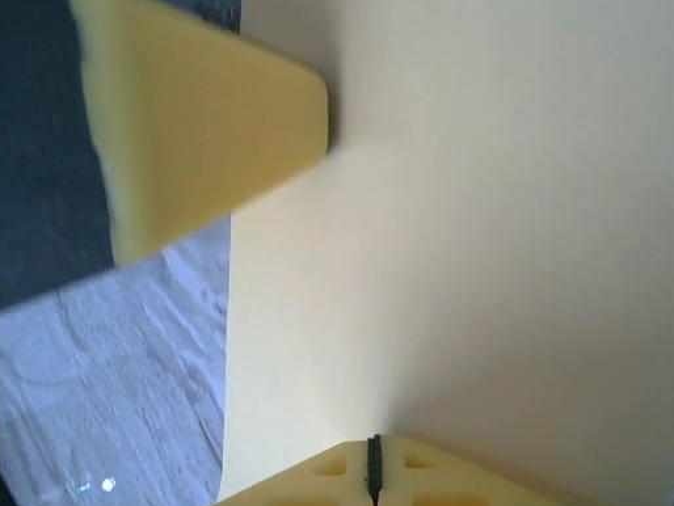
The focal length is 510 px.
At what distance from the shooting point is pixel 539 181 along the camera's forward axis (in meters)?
0.067

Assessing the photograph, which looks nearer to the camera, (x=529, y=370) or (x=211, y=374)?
(x=529, y=370)

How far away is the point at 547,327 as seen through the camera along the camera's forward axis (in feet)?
0.227

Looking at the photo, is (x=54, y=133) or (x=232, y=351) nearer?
(x=54, y=133)

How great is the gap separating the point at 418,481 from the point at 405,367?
2.1 cm

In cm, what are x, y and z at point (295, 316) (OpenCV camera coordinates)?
(-0.8, 1.3, 10.7)

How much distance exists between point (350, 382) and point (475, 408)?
0.027 metres

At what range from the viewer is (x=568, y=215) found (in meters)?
0.065

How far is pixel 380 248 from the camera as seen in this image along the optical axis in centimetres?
8.8

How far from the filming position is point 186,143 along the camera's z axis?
70mm

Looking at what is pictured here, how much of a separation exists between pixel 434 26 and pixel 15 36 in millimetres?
53

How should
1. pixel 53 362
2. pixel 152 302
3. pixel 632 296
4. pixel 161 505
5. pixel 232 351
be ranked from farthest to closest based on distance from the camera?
1. pixel 53 362
2. pixel 161 505
3. pixel 152 302
4. pixel 232 351
5. pixel 632 296

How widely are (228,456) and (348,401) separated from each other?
0.173 ft

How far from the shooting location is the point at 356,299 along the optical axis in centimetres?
9.4

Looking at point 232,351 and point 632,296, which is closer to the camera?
point 632,296

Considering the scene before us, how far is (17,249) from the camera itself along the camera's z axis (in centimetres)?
6.9

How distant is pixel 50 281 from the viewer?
0.072 metres

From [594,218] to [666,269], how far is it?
1.0cm

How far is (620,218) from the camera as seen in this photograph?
2.39 inches

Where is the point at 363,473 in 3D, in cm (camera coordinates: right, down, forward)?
(0.4, 3.3, 7.5)

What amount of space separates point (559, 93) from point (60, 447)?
25.6 cm

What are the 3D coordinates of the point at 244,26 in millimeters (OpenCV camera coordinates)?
(-18, -45, 104)

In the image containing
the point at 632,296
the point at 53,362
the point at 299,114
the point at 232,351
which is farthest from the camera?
the point at 53,362
